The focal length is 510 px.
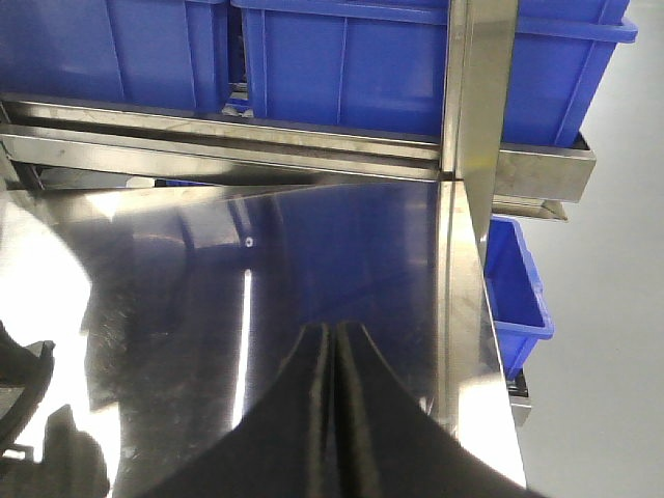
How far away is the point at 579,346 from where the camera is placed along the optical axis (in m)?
1.34

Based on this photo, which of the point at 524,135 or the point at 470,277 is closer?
the point at 470,277

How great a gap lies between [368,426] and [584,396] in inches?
53.26

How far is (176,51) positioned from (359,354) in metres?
0.66

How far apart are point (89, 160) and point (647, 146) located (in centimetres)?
209.5

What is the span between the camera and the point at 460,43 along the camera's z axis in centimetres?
52.3

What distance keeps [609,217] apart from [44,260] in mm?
1698

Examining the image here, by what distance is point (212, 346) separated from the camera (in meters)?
0.44

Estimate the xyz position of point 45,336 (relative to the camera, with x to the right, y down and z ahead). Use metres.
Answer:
(-0.255, 0.094, 0.463)

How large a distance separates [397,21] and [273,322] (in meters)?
0.38

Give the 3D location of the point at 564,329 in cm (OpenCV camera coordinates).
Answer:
(62.7, 26.2, 138.7)

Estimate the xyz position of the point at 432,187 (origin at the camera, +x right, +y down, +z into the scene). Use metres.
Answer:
(0.121, -0.054, 0.614)

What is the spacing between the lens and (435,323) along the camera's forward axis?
0.45 m

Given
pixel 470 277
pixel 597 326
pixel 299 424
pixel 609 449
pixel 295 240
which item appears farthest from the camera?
pixel 597 326

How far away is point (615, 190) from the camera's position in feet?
6.05

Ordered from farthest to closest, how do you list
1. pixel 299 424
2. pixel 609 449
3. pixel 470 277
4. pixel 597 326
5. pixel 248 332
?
1. pixel 597 326
2. pixel 609 449
3. pixel 470 277
4. pixel 248 332
5. pixel 299 424

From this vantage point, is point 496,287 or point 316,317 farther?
point 496,287

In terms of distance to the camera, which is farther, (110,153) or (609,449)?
(609,449)

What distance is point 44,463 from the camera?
367 millimetres

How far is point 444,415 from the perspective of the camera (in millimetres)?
377

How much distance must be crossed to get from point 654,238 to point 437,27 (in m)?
1.37

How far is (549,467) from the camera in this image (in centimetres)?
111.5

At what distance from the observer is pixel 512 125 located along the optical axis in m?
0.67
